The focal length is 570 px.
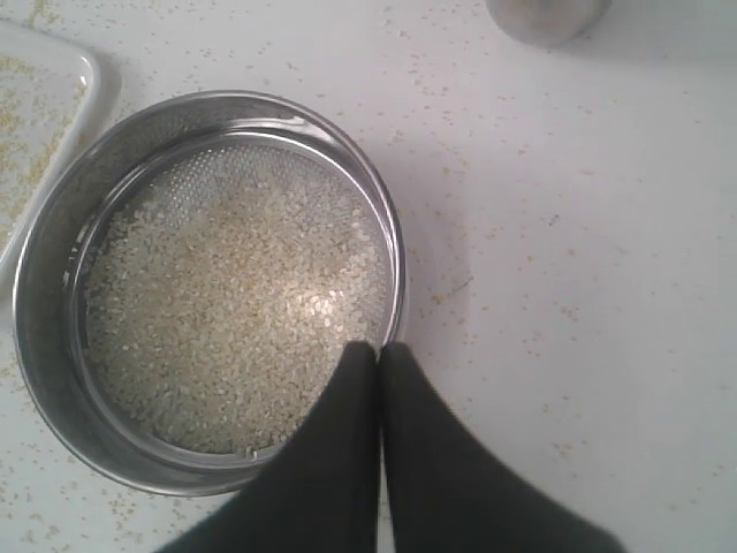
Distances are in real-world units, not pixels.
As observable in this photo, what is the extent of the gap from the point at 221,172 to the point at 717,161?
0.292 metres

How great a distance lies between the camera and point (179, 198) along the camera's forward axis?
1.159 ft

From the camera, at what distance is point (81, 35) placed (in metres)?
0.407

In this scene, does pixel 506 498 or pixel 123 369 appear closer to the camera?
pixel 506 498

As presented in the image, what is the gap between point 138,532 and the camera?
1.010ft

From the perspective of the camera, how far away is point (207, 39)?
0.394 meters

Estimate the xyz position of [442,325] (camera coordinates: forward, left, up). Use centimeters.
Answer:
(31.7, -4.2, -4.1)

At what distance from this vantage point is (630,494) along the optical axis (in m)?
0.283

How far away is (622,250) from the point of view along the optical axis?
0.318 m

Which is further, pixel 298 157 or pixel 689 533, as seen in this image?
pixel 298 157

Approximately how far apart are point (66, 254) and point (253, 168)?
0.388 feet

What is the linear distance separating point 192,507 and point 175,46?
0.969 feet

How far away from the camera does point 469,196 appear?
0.338 meters

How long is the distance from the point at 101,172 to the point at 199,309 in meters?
0.098

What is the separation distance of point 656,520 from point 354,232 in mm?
214

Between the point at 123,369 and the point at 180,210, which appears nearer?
the point at 123,369

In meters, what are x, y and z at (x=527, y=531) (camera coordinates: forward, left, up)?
(0.063, -0.018, -0.031)

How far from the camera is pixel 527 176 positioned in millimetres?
337

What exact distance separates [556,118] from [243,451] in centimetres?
26.3

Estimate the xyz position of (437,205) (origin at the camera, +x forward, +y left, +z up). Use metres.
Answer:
(0.338, -0.041, 0.028)

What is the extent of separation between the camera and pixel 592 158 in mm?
336

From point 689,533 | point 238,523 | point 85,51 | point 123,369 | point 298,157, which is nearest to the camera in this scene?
point 238,523

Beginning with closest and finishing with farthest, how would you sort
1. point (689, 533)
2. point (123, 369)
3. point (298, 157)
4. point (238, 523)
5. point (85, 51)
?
1. point (238, 523)
2. point (689, 533)
3. point (123, 369)
4. point (298, 157)
5. point (85, 51)
